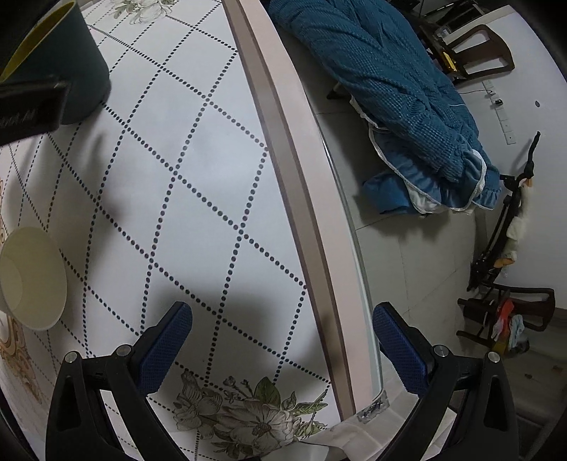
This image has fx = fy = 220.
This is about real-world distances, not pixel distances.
Calculate the distance from the point at (295, 298) to the point at (394, 355).
9.3 cm.
So how far away from us is the point at (295, 298) in this picture?
16.3 cm.
what depth is the point at (400, 240) at
109.1 cm.
Work out how far the point at (400, 240) is from the point at (216, 94).
119.9 cm.
Taking the point at (394, 355) as the closer one, how much farther is the point at (108, 280)?
4.5 cm.
distance from camera to the point at (290, 77)?
15.1 cm.
what is distance of the point at (216, 94) to the camera
13.7 cm.
